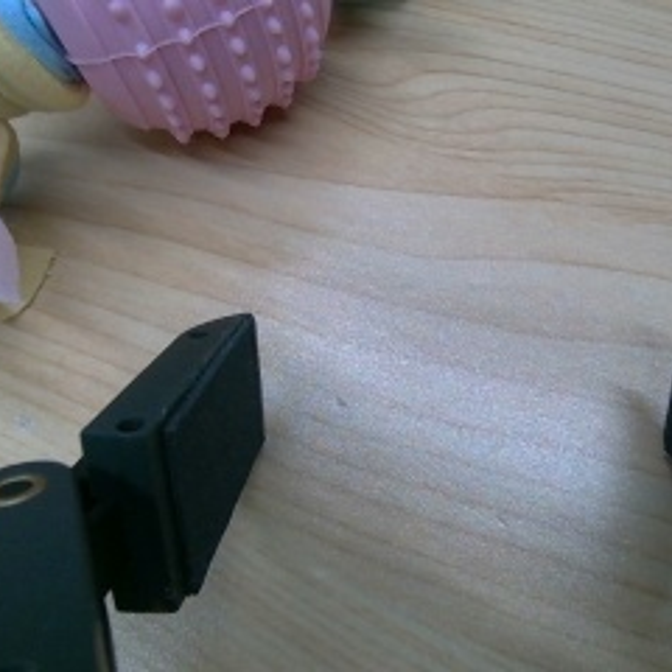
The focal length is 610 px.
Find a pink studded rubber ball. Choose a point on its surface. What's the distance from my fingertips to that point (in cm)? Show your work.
Where the fingertips would meet: pixel (464, 371), depth ≈ 11.2 cm
Pink studded rubber ball: pixel (189, 63), depth ≈ 10.5 cm
Ahead = object depth − fingertip depth = 10.5 − 11.2 = -0.7 cm
Right of the fingertips ≈ -4.8 cm
Down from the fingertips ≈ -5.4 cm
Total distance = √(ahead² + right² + down²) = √((-0.7)² + (-4.8)² + (-5.4)²) = 7.3 cm
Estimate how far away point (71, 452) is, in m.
0.103
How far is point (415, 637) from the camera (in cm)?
9.0
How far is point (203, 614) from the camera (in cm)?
9.2
